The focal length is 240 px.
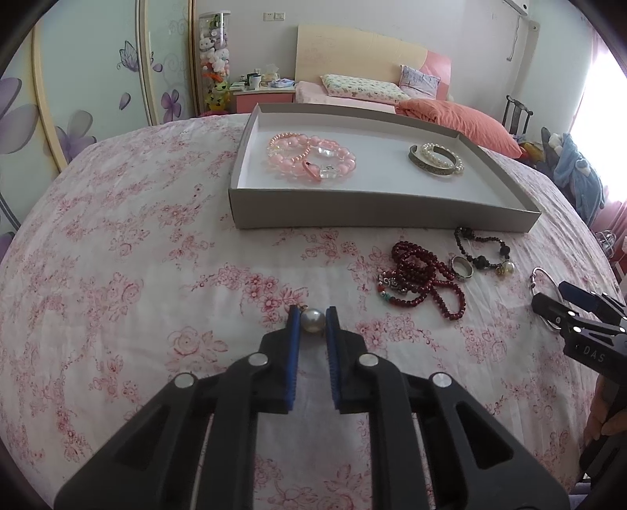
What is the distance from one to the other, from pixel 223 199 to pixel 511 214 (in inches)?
10.59

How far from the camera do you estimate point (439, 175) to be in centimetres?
24.9

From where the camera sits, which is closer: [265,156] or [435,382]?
[435,382]

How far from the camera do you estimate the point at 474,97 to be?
177.6 centimetres

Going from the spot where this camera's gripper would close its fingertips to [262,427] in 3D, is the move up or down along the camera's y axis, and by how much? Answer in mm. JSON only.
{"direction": "down", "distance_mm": 45}

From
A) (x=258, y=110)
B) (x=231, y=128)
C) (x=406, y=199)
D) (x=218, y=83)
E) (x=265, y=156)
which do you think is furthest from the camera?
(x=218, y=83)

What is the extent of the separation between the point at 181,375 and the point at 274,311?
0.228 ft

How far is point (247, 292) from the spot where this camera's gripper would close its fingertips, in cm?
4.1

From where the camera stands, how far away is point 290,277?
0.477ft

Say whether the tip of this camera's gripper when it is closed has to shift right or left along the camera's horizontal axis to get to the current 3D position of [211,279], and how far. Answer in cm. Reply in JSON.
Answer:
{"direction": "left", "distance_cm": 6.2}

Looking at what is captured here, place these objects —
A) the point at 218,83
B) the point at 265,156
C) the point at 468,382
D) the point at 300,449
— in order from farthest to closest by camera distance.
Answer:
1. the point at 218,83
2. the point at 265,156
3. the point at 468,382
4. the point at 300,449

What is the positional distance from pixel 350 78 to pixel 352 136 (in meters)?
1.804

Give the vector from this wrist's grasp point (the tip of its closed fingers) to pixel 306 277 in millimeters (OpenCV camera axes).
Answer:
(-3, -22, 16)

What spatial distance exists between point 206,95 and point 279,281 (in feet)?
6.921

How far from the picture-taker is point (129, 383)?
0.294 feet

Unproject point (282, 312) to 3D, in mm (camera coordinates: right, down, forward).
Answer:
(-16, 31, 130)

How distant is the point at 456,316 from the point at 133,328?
202 mm

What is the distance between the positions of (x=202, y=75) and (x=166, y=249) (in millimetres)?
2067

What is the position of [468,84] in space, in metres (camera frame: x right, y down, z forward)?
(1.670, -1.838, 1.664)

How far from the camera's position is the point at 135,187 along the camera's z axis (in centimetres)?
19.3

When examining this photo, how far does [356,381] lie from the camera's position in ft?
0.234

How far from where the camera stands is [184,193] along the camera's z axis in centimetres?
18.9

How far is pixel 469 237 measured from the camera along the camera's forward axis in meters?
0.181

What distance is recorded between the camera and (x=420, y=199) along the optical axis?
15.6 centimetres

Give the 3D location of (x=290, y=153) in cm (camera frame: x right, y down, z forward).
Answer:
(-2.2, -10.4, 22.9)

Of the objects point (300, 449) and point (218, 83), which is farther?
point (218, 83)

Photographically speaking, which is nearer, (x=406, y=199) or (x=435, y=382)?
(x=435, y=382)
